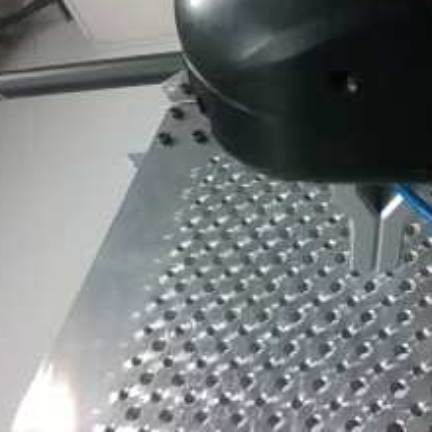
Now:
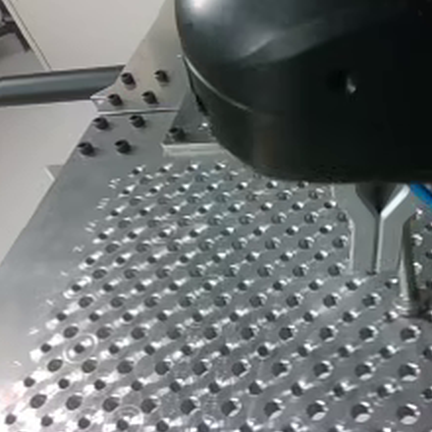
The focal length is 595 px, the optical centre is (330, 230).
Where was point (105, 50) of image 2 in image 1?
[146, 17]
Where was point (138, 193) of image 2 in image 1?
[218, 182]
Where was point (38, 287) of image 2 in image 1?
[135, 274]
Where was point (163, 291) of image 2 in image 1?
[250, 277]
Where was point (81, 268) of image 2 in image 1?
[172, 255]
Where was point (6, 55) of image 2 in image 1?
[50, 26]
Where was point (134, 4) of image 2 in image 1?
out of view
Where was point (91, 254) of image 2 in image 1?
[180, 242]
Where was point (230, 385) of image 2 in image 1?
[319, 365]
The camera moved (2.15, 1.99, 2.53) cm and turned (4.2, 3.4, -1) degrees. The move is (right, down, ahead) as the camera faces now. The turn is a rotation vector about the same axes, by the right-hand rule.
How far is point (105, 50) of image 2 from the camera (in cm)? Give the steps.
In image 1: (146, 17)
Lens distortion: small
With the camera's turn undone = (146, 17) rotated by (-4.2, -3.4, 1) degrees = (115, 58)
Shift in x = 115 - 105 = 10 px
Pixels from centre = 115 - 330 = -215 px
Depth = (focal length * move right - pixels from centre * move ahead) / shift = (595 * 2.15 - (-215) * 2.53) / 10 = (1279.25 - (-543.95)) / 10 = 1823.2 / 10 = 182.3 cm
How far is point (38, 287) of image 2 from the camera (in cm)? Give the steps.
In image 1: (135, 274)
Lens distortion: small
With the camera's turn undone = (135, 274) rotated by (-4.2, -3.4, 1) degrees = (92, 316)
Shift in x = 92 - 38 = 54 px
Pixels from centre = 92 - 330 = -238 px
Depth = (focal length * move right - pixels from centre * move ahead) / shift = (595 * 2.15 - (-238) * 2.53) / 54 = (1279.25 - (-602.14)) / 54 = 1881.39 / 54 = 34.8 cm
